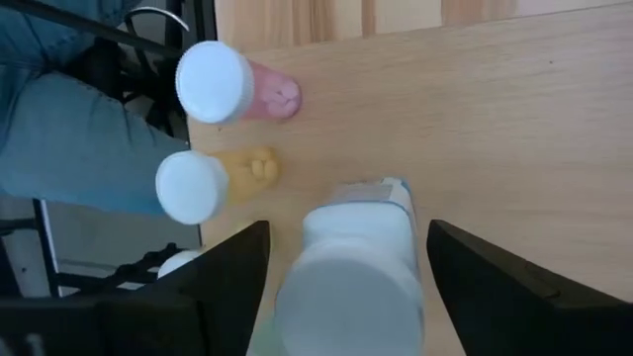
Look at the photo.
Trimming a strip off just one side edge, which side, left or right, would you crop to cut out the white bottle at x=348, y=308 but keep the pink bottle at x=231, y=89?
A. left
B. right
B. right

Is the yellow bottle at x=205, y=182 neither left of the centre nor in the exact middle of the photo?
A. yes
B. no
B. no

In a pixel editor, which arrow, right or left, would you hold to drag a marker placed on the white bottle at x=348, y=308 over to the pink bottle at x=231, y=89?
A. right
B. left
B. left

